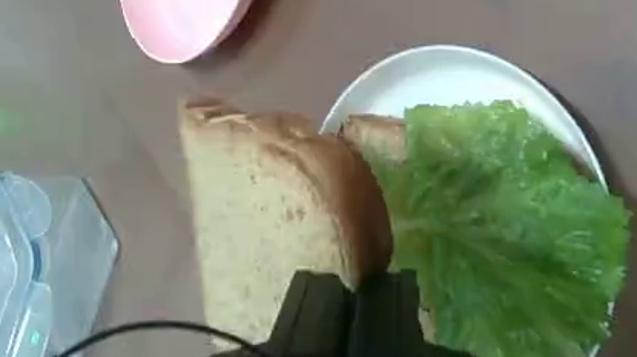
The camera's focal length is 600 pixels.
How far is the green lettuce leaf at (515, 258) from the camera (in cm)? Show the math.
Physical size ≈ 11.6 cm
Opposite edges: (403, 148), (602, 342)
Size in pixels = sqrt((602 - 403)^2 + (342 - 148)^2) = 278 px
Distance = focal length * physical size / size in pixels = 600 * 11.6 / 278 = 25.0 cm
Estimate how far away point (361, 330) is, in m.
0.12
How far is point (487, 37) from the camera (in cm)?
29.6
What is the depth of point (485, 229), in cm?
24.6
